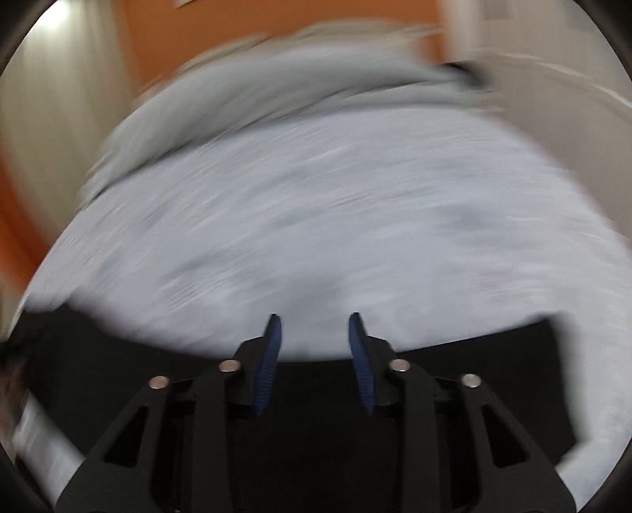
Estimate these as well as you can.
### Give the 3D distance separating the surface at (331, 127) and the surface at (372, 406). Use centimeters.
They're about 68.5 cm apart.

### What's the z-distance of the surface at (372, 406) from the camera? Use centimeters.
The surface at (372, 406) sits about 6.5 cm away.

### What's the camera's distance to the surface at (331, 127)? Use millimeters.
Maybe 613 mm.

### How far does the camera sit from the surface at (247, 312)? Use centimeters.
That's 23.3 cm.

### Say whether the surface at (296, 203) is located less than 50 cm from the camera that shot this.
Yep.

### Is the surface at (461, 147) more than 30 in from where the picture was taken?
Nope.

